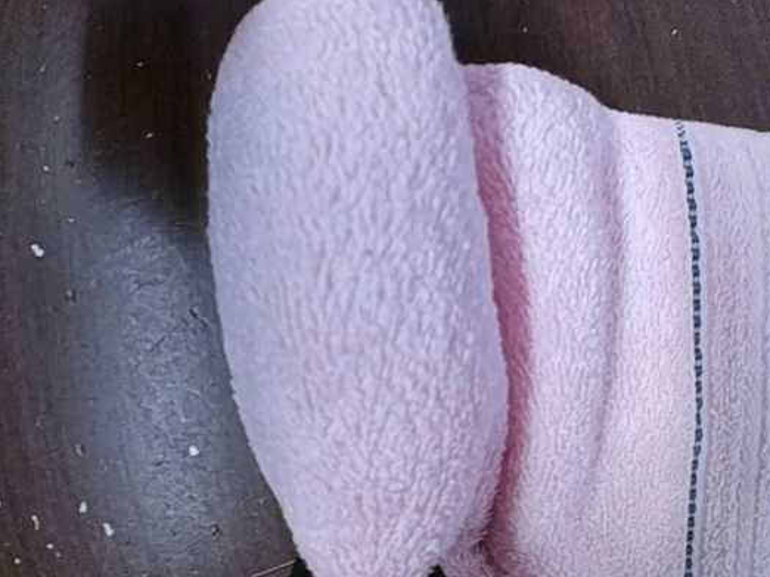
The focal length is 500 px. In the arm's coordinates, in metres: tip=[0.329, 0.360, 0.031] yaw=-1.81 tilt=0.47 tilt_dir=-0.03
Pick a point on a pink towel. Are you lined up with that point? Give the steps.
Pink towel: at (521, 310)
Spot straight below the gripper: (367, 546)
Gap right in the image: about 0.029 m
Gap up in the image: about 0.048 m
Image right, in the arm's axes = (cos(yaw), sin(yaw)) = (cos(-1.81), sin(-1.81)) = (-0.237, -0.972)
Image up, in the arm's axes = (-sin(yaw), cos(yaw)) = (0.972, -0.237)
Move = gap right * image right + gap up * image up = 0.029 * (-0.237, -0.972) + 0.048 * (0.972, -0.237) = (0.040, -0.040) m
Goal = tip + move = (0.329, 0.360) + (0.040, -0.040) = (0.369, 0.320) m
Length of the move = sqrt(0.040^2 + (-0.040)^2) = 0.057 m
Lined up (within 0.02 m)? 0.057 >= 0.02, so no
